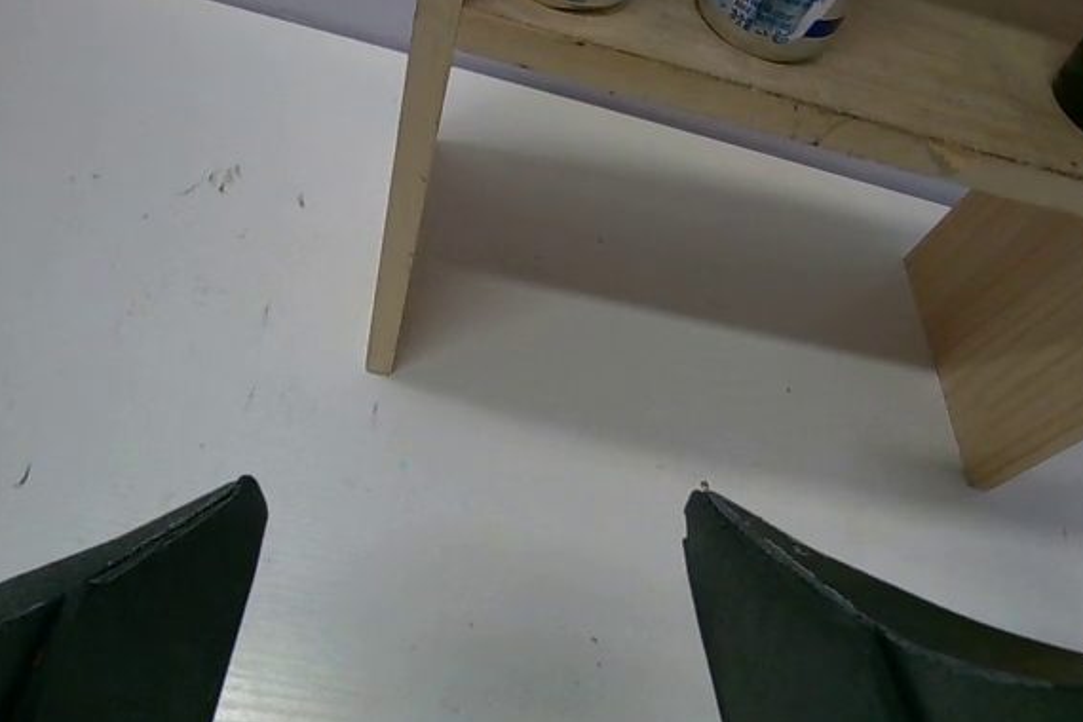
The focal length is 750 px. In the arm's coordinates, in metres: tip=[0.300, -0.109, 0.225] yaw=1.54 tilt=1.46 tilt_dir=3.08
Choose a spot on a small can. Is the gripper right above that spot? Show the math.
Small can: at (776, 6)
Spot straight below the gripper: (361, 713)
Offset right in the image: about 0.091 m
Offset up in the image: about 0.183 m
Image right, in the arm's axes = (cos(yaw), sin(yaw)) = (cos(1.54), sin(1.54)) = (0.031, 1.000)
Image up, in the arm's axes = (-sin(yaw), cos(yaw)) = (-1.000, 0.031)
Move = offset right * image right + offset up * image up = 0.091 * (0.031, 1.000) + 0.183 * (-1.000, 0.031) = (-0.180, 0.097) m
Goal = tip + move = (0.300, -0.109) + (-0.180, 0.097) = (0.120, -0.012) m
Length of the move = sqrt((-0.180)^2 + 0.097^2) = 0.204 m
Lined up (within 0.02 m)? 0.204 >= 0.02, so no
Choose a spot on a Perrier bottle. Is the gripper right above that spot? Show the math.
Perrier bottle: at (1080, 82)
Spot straight below the gripper: (361, 713)
Offset right in the image: about 0.230 m
Offset up in the image: about 0.201 m
Image right, in the arm's axes = (cos(yaw), sin(yaw)) = (cos(1.54), sin(1.54)) = (0.031, 1.000)
Image up, in the arm's axes = (-sin(yaw), cos(yaw)) = (-1.000, 0.031)
Move = offset right * image right + offset up * image up = 0.230 * (0.031, 1.000) + 0.201 * (-1.000, 0.031) = (-0.194, 0.236) m
Goal = tip + move = (0.300, -0.109) + (-0.194, 0.236) = (0.106, 0.127) m
Length of the move = sqrt((-0.194)^2 + 0.236^2) = 0.306 m
Lined up (within 0.02 m)? 0.306 >= 0.02, so no
